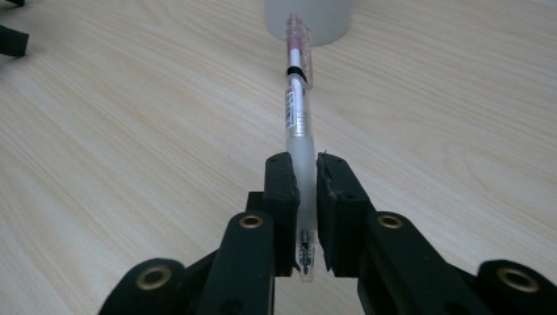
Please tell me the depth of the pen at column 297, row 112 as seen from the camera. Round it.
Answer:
12 cm
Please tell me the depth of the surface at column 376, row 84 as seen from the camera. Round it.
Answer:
23 cm
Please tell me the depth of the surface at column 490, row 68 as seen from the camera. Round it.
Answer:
23 cm
